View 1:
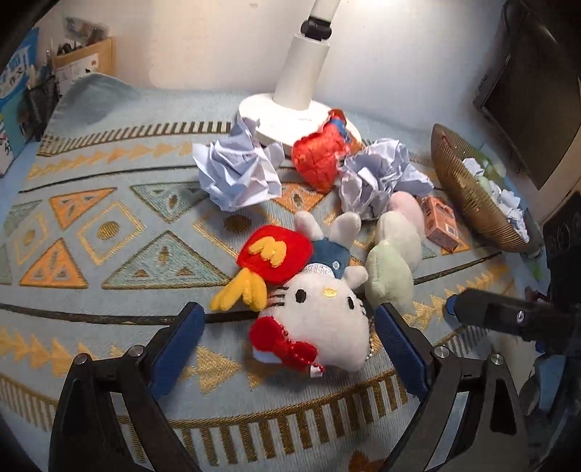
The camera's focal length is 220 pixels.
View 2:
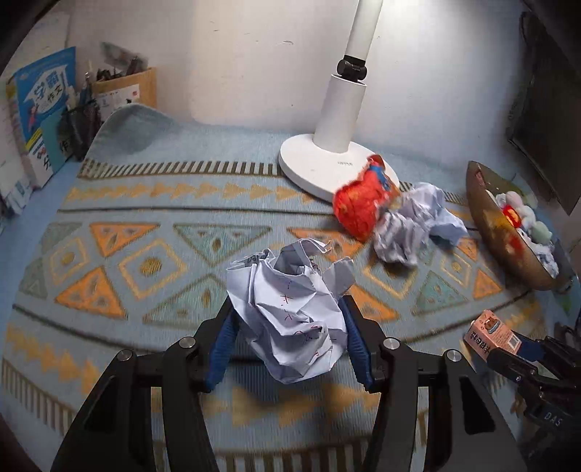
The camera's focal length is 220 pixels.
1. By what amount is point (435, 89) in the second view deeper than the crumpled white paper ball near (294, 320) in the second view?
0.182 metres
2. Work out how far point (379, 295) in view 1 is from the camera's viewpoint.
0.119 metres
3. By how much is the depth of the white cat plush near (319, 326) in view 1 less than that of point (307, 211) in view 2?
0.122 metres
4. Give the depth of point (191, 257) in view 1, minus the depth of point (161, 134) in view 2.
-0.128 metres
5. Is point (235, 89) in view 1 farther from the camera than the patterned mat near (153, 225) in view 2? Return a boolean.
true
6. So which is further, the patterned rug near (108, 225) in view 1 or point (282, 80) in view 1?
point (282, 80) in view 1
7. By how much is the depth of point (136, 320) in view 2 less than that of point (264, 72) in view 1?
0.150 metres
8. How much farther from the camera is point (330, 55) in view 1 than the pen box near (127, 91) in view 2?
0.079 metres
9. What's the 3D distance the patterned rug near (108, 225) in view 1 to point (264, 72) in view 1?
0.303 metres
